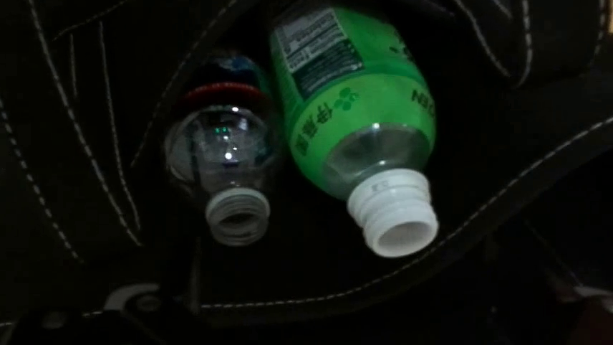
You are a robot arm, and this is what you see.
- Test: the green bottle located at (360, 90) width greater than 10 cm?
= No
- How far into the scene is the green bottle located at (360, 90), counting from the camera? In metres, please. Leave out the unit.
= 0.210
